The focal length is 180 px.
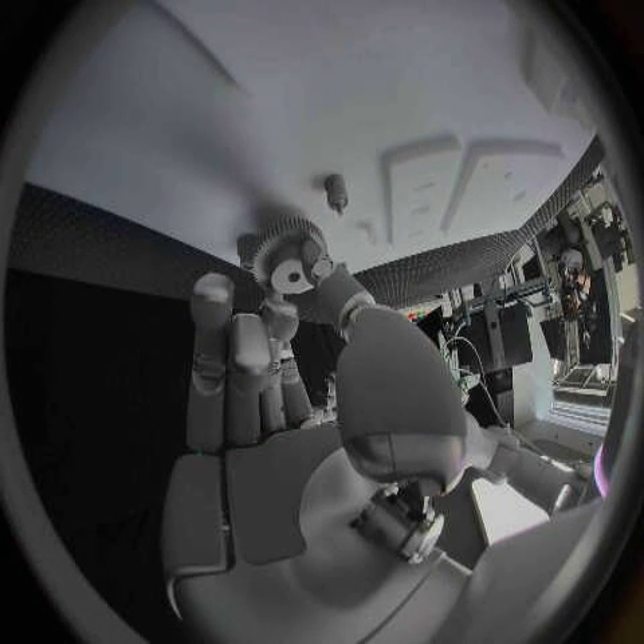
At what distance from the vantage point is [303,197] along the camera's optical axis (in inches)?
4.58

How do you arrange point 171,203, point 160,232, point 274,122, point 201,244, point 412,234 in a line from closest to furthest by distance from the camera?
1. point 274,122
2. point 171,203
3. point 160,232
4. point 201,244
5. point 412,234

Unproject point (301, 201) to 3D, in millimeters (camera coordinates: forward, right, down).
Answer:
(120, -11, -69)

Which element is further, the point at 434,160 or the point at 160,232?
the point at 160,232

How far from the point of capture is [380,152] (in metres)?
0.09

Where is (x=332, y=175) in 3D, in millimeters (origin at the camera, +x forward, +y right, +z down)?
(101, 10, -75)

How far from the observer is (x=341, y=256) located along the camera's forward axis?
210mm

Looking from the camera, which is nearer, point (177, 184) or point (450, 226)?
point (177, 184)

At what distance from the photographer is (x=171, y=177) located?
0.07 metres

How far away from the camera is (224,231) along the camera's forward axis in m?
0.13

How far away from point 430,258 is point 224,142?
29.5 cm

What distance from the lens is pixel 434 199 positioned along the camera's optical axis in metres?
0.12

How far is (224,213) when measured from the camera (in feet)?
0.37

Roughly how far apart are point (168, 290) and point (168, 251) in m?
0.09

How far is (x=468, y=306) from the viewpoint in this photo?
33.79 inches

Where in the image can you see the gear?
(287, 250)

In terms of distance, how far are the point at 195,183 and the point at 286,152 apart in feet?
0.19

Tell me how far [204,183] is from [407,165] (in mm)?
124
